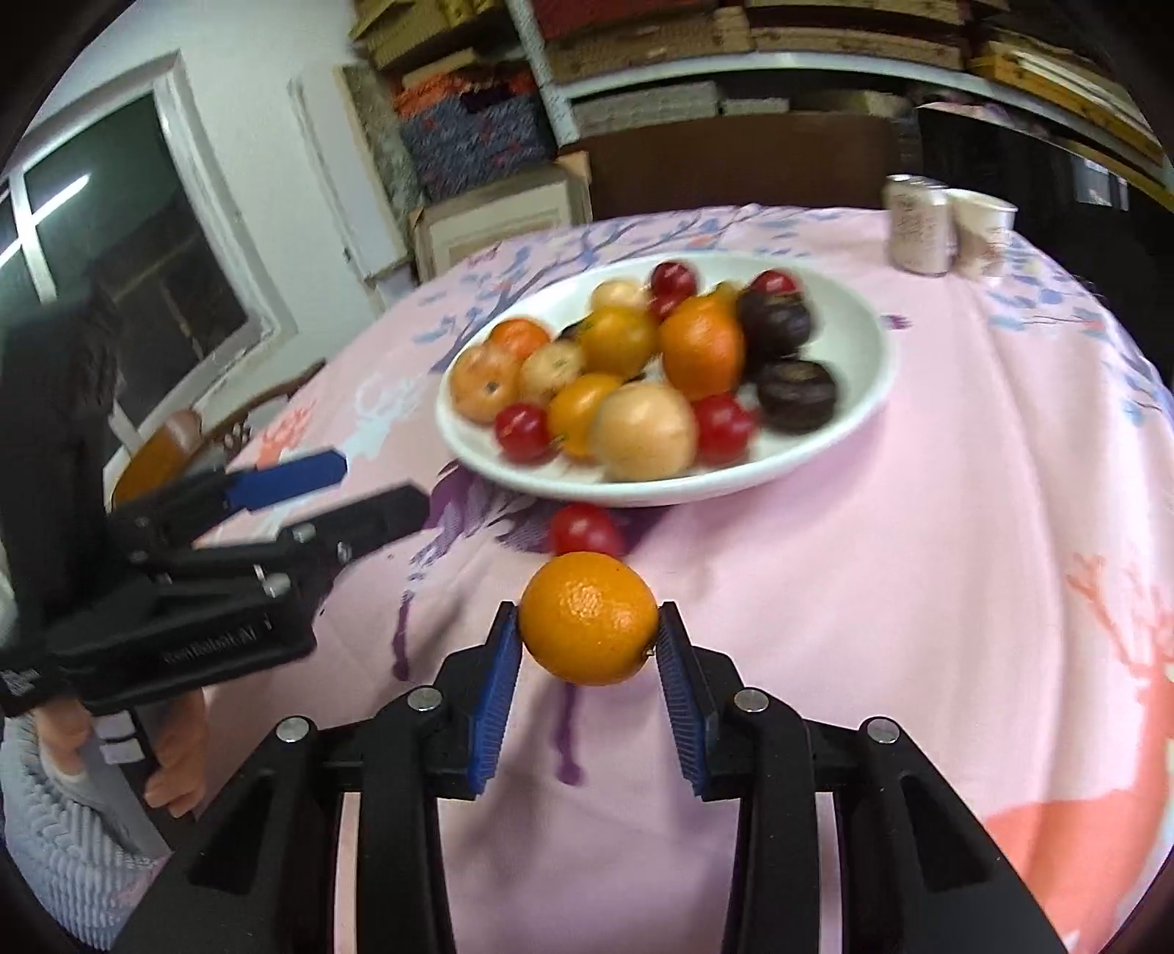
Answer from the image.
Assuming grippers parked at each side edge of the image and the closer one picks things up, will the right gripper pick up the plate at <850, 339>?
Answer: Yes.
With image rows numbered from the top starting at zero, is the row number of the orange at <585, 610> smaller than that of the tan fruit at <646, 425>?
Answer: No.
